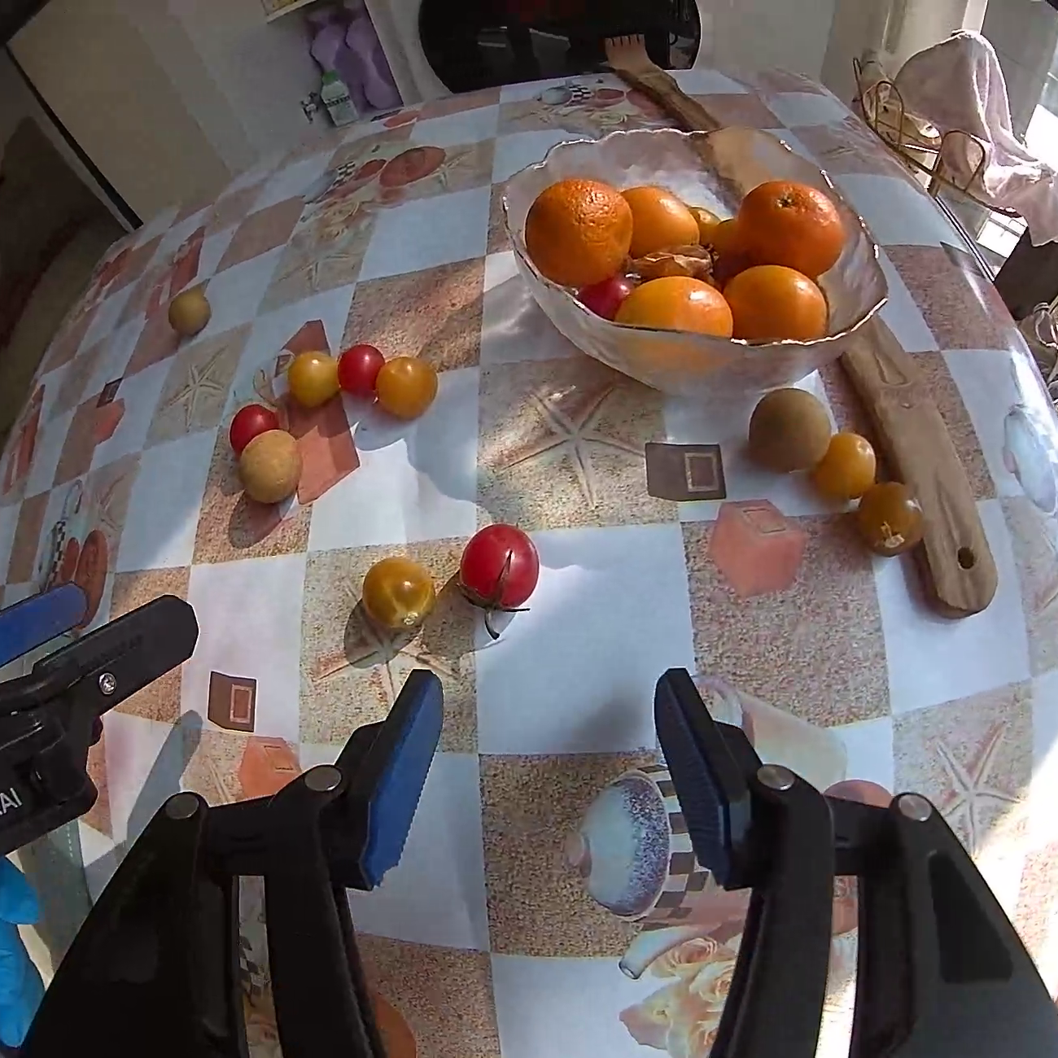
How long would a straight line from the lone brownish fruit at 190,312 to the red tomato at 500,568 be? [mm]
Answer:
about 242mm
what's the real distance the yellow tomato at 399,592 to the wooden board at 918,456
[mm]
Answer:
about 171mm
the depth at the checked tablecloth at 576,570? [mm]
Answer:
about 148mm
Quick check: width of the red tomato at 500,568? [mm]
Answer:
about 21mm
